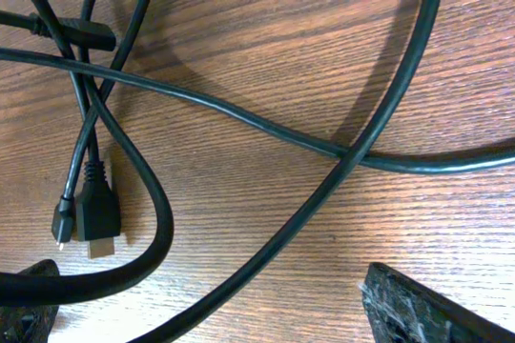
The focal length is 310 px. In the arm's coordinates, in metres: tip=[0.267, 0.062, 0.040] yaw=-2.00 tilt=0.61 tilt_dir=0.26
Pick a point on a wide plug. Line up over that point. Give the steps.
Wide plug: pixel (98, 216)
Where the gripper would land: (259, 249)
Error right in the picture ~ -0.085 m
Error up in the picture ~ 0.012 m
Picture right, in the arm's axes = (cos(yaw), sin(yaw)) = (cos(-2.00), sin(-2.00)) = (-0.416, -0.909)
Picture up, in the arm's axes = (-sin(yaw), cos(yaw)) = (0.909, -0.416)
Move = error right * picture right + error up * picture up = -0.085 * (-0.416, -0.909) + 0.012 * (0.909, -0.416) = (0.046, 0.072) m
Target = tip + move = (0.267, 0.062) + (0.046, 0.072) = (0.313, 0.134) m
Distance to move = sqrt(0.046**2 + 0.072**2) = 0.085 m
Lined up before moving (within 0.02 m)? 0.085 >= 0.02, so no
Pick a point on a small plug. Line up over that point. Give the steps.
Small plug: pixel (63, 227)
Where the gripper would land: (259, 249)
Error right in the picture ~ -0.113 m
Error up in the picture ~ 0.004 m
Picture right, in the arm's axes = (cos(yaw), sin(yaw)) = (cos(-2.00), sin(-2.00)) = (-0.416, -0.909)
Picture up, in the arm's axes = (-sin(yaw), cos(yaw)) = (0.909, -0.416)
Move = error right * picture right + error up * picture up = -0.113 * (-0.416, -0.909) + 0.004 * (0.909, -0.416) = (0.051, 0.101) m
Target = tip + move = (0.267, 0.062) + (0.051, 0.101) = (0.318, 0.163) m
Distance to move = sqrt(0.051**2 + 0.101**2) = 0.113 m
Lined up before moving (within 0.02 m)? 0.113 >= 0.02, so no
